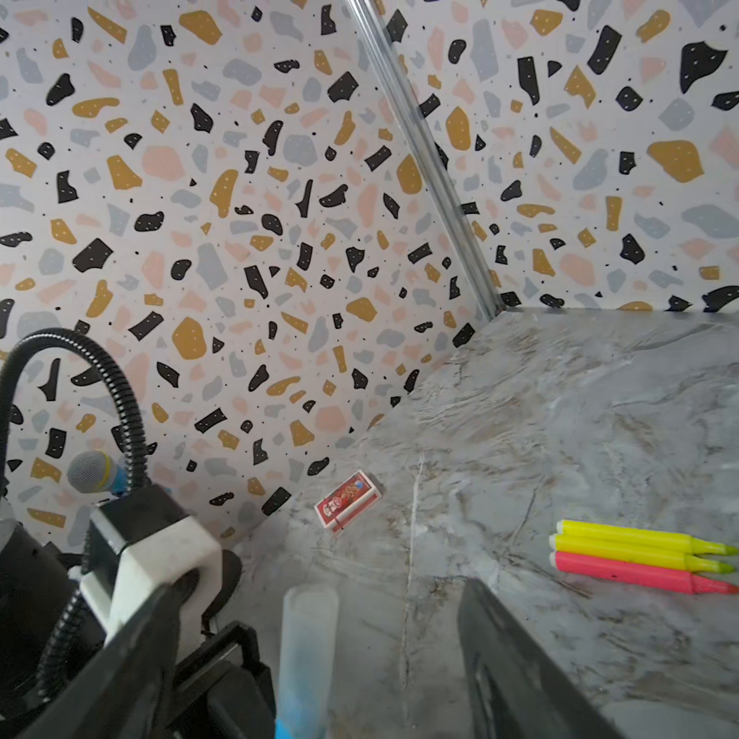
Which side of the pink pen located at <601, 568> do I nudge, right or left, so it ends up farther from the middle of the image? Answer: Left
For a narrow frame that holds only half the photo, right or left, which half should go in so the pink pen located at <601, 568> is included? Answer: Right
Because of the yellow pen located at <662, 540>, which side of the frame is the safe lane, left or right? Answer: Left
